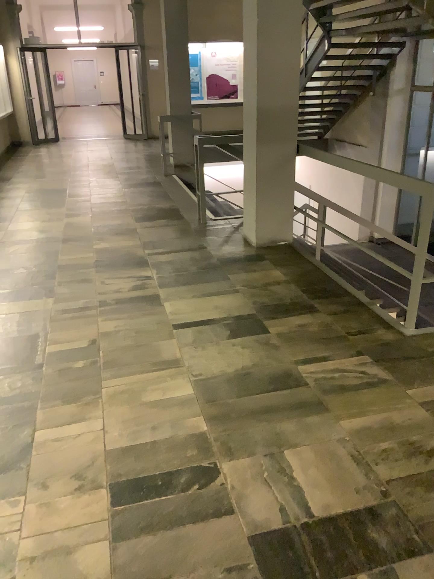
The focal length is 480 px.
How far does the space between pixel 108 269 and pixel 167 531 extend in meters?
2.63

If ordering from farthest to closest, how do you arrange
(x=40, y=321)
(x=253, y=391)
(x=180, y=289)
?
(x=180, y=289) → (x=40, y=321) → (x=253, y=391)

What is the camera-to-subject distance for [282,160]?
4.25 meters

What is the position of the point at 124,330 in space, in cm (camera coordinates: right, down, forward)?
(-58, 30, 305)

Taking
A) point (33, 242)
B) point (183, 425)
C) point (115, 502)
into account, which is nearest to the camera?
point (115, 502)

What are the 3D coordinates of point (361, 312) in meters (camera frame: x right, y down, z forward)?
(0.96, 0.19, 3.18)

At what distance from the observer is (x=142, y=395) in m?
2.41

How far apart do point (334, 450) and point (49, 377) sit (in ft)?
4.95

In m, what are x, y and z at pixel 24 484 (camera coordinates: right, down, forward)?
(-0.75, 0.79, 1.89)

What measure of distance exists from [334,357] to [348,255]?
49.0 inches

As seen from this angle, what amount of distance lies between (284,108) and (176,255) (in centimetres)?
156

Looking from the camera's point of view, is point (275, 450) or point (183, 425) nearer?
point (275, 450)

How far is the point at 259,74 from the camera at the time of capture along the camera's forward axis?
3.89 m

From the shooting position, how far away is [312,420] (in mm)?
2199

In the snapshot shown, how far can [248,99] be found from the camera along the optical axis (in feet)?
13.2

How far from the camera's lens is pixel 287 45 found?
12.8 feet

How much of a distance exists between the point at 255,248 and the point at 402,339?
1843 millimetres

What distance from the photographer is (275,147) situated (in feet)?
13.7

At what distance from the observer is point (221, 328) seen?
3043 millimetres

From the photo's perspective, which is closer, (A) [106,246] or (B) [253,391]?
(B) [253,391]

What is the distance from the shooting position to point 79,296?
3523 mm

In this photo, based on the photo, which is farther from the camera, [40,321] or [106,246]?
[106,246]

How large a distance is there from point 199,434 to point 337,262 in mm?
2097
